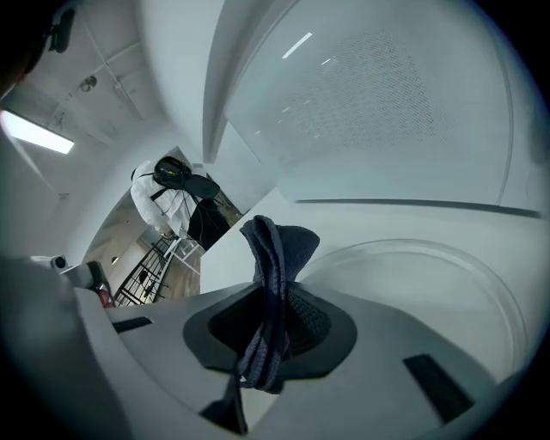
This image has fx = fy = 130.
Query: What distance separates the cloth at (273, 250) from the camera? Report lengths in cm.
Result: 9.4 cm.
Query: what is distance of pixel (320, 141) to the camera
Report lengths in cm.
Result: 14.6 cm.
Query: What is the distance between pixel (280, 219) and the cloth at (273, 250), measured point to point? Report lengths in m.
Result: 0.213 m.
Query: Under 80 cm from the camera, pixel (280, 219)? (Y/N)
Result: Y.
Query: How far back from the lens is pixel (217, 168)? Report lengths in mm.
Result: 2229 mm.
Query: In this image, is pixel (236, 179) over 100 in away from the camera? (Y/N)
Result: N.
